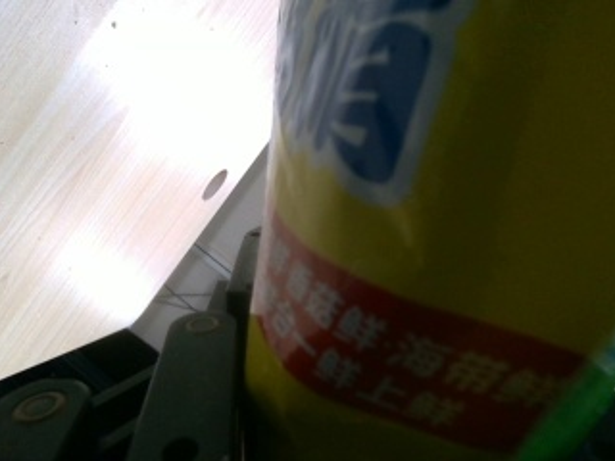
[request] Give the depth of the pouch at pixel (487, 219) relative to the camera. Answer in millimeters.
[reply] 48 mm
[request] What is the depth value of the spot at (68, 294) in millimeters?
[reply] 337 mm
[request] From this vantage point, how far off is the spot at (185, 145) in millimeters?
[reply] 362 mm
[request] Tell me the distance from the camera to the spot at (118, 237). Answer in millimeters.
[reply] 354 mm
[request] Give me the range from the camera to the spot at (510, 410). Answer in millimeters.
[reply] 57 mm
